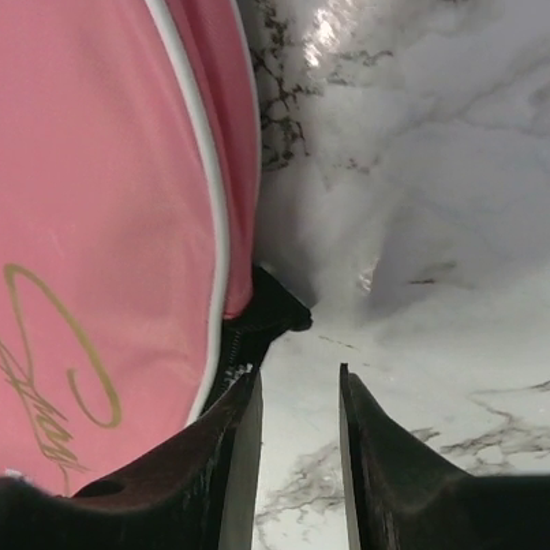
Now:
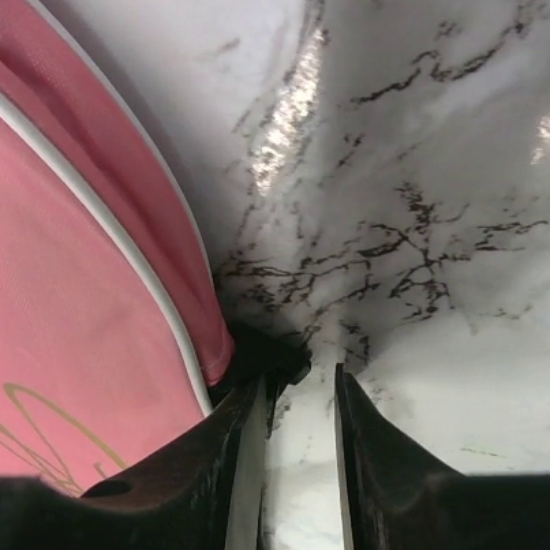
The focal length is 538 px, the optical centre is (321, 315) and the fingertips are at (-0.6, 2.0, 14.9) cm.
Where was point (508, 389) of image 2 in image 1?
[361, 263]
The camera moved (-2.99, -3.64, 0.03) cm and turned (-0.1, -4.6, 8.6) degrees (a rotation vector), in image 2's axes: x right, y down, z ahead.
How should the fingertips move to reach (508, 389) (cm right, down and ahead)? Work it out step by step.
Match in image 1: (361, 263)
Lens distortion: small
With the camera's turn undone = (361, 263) rotated by (0.1, 4.6, -8.6) degrees = (396, 253)
Shift in y = 253 - 389 = -136 px
Pixels from centre = 253 - 315 = -62 px
Depth = (focal length * move down - pixels from centre * move ahead) / shift = (538 * (-3.64) - (-62) * 0.03) / (-136) = (-1958.32 - (-1.86)) / (-136) = -1956.46 / (-136) = 14.4 cm
Right of the camera = (x - centre x) * depth / focal length = (508 - 321) * 14.4 / 538 = 5.0 cm
Down from the camera = (y - centre y) * depth / focal length = (389 - 315) * 14.4 / 538 = 2.0 cm
Offset = (right, down, depth) - fingertips = (5.0, 2.0, 14.4) - (-0.6, 2.0, 14.9) = (5.6, 0.0, -0.5) cm
Is that point where the fingertips would close? no
